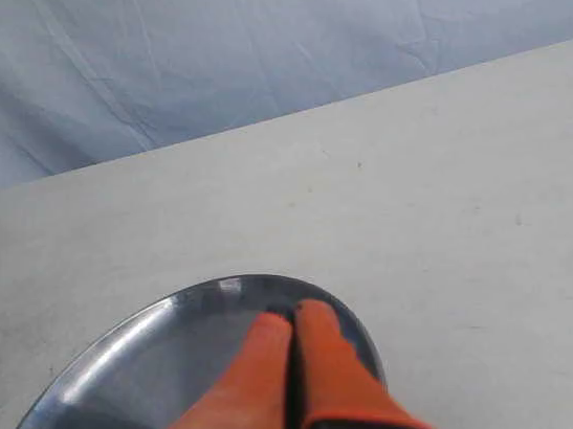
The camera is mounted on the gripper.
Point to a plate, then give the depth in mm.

(119, 362), 409 millimetres

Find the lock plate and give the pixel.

no lock plate in view

